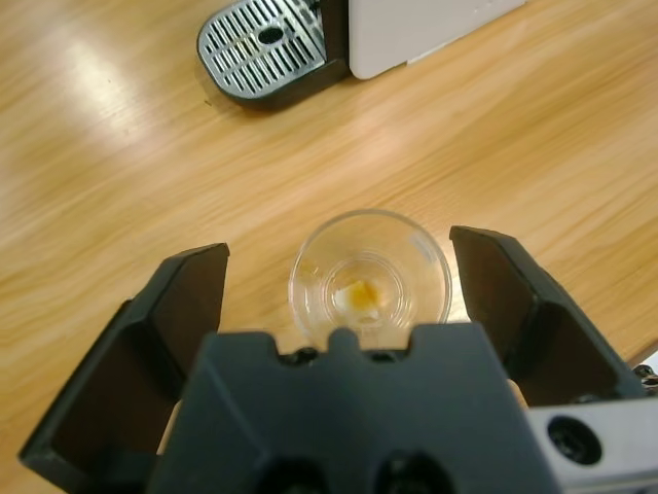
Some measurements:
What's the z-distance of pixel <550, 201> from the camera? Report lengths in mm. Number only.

221

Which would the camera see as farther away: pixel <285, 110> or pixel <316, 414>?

pixel <285, 110>

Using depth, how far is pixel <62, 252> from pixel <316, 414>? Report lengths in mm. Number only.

274

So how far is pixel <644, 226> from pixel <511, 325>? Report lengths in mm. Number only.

225

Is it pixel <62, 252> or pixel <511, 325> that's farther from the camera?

pixel <62, 252>

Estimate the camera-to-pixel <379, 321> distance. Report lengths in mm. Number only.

211

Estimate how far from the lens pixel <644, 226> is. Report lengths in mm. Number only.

216

